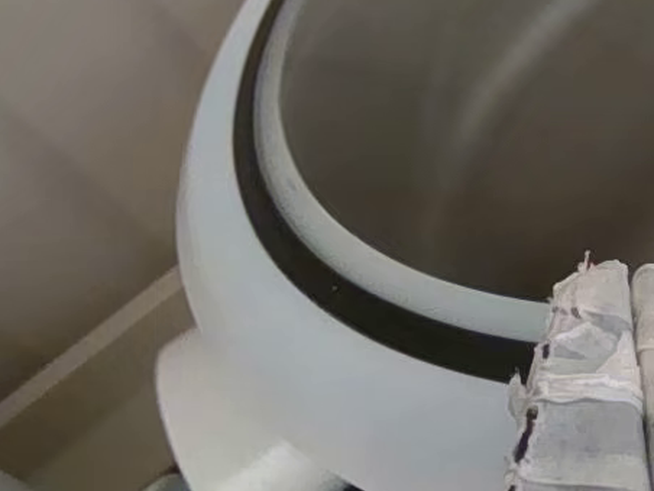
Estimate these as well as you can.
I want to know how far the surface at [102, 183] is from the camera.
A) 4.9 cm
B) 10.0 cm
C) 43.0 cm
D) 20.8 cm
C
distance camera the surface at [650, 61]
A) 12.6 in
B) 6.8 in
A
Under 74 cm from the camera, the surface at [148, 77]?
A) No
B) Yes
B
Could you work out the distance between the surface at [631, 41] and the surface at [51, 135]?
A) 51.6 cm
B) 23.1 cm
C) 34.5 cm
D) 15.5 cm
B
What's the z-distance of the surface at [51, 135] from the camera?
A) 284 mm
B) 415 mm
B
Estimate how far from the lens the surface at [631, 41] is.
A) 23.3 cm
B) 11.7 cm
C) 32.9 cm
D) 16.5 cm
C
